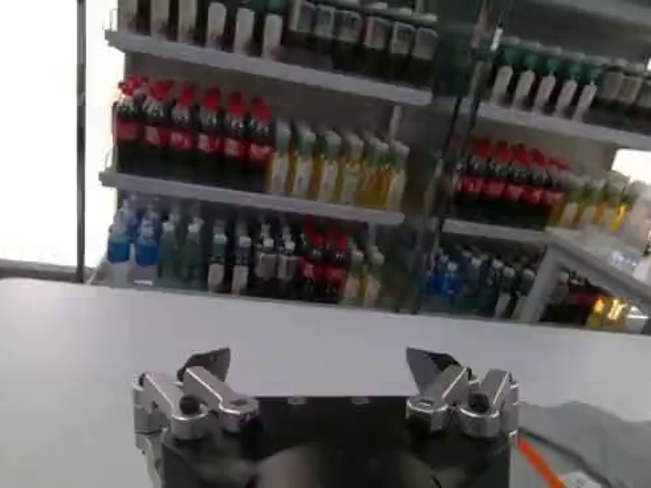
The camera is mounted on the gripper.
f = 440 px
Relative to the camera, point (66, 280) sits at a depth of 1.88 m.
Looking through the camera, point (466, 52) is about 1.14 m away.
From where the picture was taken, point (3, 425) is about 0.30 m away.
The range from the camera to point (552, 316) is 1.63 m.
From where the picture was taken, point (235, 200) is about 1.24 m away.
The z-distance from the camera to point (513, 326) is 0.64 m.
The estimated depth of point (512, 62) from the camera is 1.32 m.
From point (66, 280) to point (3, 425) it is 1.83 m.
